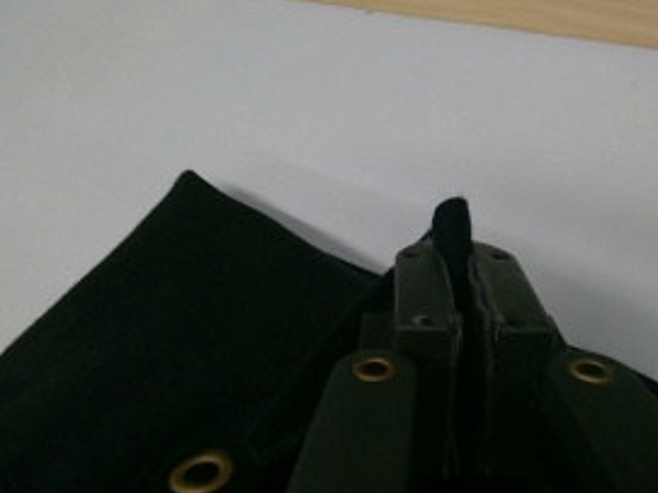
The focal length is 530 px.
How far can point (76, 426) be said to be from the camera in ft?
0.559

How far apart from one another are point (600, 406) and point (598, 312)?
87mm

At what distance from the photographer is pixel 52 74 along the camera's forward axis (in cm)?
32.4

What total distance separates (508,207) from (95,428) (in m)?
0.143

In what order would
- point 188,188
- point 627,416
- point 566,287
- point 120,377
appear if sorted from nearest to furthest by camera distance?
point 627,416 → point 566,287 → point 120,377 → point 188,188

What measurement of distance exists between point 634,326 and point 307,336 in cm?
9.0

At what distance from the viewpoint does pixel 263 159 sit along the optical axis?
21.8 cm

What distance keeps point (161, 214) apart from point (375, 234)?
0.279ft

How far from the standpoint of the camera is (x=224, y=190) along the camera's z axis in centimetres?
21.5

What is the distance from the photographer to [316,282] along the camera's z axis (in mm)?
168

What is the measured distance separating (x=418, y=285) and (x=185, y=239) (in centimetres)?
12.8

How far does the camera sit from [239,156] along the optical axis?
224mm

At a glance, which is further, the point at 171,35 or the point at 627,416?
the point at 171,35

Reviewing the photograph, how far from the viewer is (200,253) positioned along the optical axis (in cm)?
19.4

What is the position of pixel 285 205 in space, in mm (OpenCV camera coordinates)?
(-15, -15, 199)

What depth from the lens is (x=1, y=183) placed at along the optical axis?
0.901 ft

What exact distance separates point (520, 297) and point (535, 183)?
97 mm

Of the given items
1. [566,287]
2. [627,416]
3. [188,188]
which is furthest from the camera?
[188,188]

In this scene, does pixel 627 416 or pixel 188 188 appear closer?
pixel 627 416

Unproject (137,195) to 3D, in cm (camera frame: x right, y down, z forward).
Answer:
(-7.9, -2.1, 23.3)

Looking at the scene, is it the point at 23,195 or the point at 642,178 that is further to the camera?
the point at 23,195

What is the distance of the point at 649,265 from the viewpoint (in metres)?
0.137

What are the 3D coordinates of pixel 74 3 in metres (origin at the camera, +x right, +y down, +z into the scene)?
(-0.167, -0.161, 0.371)
